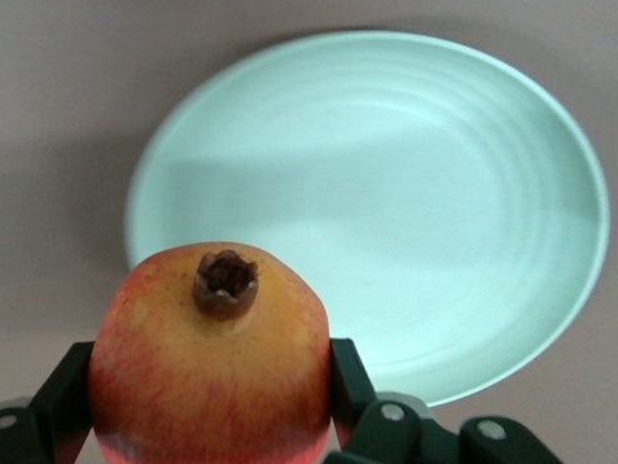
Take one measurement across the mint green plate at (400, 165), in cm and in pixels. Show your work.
True size ≈ 21.7 cm
Opposite edges: (188, 97), (585, 300)
Size in pixels = √((585 - 188)² + (300 - 97)²) = 446 px
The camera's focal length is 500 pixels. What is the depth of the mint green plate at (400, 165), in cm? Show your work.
Distance from the camera = focal length · true size / size in pixels = 500 · 21.7 / 446 = 24.3 cm
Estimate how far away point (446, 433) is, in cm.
11.2
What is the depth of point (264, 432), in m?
0.12
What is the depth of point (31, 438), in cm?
10.4
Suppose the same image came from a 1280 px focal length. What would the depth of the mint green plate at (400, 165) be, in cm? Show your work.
Distance from the camera = focal length · true size / size in pixels = 1280 · 21.7 / 446 = 62.3 cm
